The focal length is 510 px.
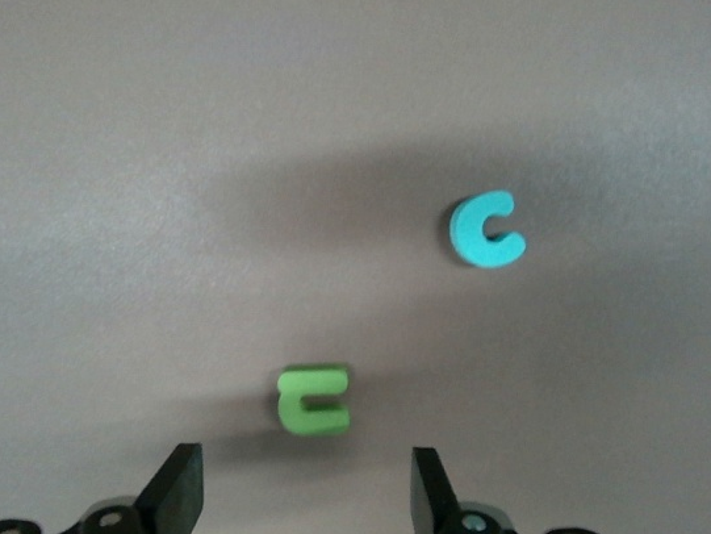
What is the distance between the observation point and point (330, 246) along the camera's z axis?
0.577 ft

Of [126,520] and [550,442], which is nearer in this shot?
[126,520]

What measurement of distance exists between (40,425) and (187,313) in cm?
6.8

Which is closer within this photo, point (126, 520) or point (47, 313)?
point (126, 520)

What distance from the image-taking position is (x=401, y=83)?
17.2cm

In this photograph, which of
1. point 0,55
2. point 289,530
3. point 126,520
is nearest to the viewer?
point 126,520

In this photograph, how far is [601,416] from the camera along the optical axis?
0.621 feet

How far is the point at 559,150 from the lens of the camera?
0.178 metres

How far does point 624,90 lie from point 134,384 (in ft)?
0.648

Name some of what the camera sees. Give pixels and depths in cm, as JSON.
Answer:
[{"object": "small green letter", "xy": [312, 382], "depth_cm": 17.4}, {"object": "teal C-shaped letter", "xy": [467, 230], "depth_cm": 17.2}]

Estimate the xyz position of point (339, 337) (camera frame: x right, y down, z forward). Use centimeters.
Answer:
(-0.6, 2.5, 18.0)

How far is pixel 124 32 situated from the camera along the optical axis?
164 mm

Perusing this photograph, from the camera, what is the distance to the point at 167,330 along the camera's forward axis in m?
0.175

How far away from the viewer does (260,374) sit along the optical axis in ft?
0.588

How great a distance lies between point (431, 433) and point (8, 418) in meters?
0.153

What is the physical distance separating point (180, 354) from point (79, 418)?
0.145ft

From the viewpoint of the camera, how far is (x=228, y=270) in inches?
6.87

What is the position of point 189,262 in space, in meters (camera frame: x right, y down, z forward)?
(-0.057, -0.002, 0.173)
